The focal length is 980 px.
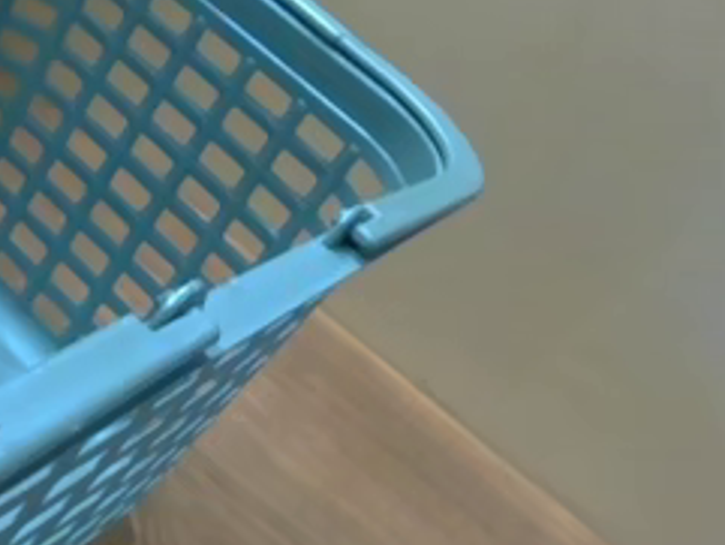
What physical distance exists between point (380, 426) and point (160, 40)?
0.365 metres

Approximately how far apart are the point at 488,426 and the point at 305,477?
0.212 m

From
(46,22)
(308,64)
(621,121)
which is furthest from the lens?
(621,121)

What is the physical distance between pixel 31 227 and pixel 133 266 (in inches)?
2.72

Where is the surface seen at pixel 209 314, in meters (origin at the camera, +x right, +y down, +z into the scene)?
(-0.035, 0.009, 0.222)

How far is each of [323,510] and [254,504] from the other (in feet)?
0.174

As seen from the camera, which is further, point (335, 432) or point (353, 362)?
point (353, 362)

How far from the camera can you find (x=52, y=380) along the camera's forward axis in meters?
0.185

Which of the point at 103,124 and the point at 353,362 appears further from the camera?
the point at 353,362

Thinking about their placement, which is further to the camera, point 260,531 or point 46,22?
point 260,531

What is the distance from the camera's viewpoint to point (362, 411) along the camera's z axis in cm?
75.1

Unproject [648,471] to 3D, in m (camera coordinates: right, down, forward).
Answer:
(0.219, 0.151, 0.783)

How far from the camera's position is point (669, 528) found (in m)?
0.791

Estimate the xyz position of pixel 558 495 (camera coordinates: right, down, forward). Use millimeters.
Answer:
(155, 177, 814)

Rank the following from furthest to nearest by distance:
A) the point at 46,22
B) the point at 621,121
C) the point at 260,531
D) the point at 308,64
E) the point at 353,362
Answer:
the point at 353,362, the point at 621,121, the point at 260,531, the point at 46,22, the point at 308,64

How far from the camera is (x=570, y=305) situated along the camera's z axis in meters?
0.759

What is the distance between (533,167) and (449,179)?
1.182 feet

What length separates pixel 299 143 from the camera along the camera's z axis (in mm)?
470

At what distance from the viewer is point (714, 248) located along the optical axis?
71.0 centimetres

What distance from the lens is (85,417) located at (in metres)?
0.184

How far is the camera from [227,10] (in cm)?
47.4

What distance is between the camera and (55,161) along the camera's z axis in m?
0.522

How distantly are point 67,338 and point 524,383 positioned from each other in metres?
0.388
